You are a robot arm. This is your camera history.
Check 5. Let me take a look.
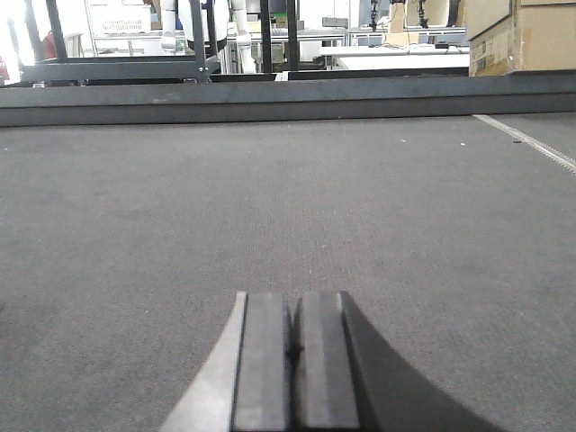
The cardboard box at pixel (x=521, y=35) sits 34.2 in from the camera.
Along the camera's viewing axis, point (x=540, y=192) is 21.7 in out.
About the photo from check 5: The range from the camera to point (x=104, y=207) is 21.8 in.
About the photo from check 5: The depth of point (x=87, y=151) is 30.5 in.
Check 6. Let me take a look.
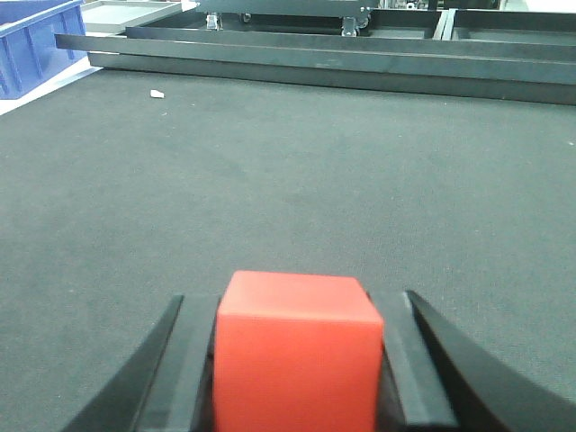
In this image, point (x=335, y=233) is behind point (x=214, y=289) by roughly 3.1 in.
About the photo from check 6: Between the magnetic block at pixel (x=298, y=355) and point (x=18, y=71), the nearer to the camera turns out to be the magnetic block at pixel (x=298, y=355).
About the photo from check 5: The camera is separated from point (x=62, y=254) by 17.6 in.
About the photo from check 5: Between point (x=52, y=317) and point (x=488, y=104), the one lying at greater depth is point (x=488, y=104).
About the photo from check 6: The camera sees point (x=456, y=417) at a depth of 2.9 in.
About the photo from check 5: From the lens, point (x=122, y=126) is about 37.0 in away.
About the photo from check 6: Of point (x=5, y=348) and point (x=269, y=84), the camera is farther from point (x=269, y=84).
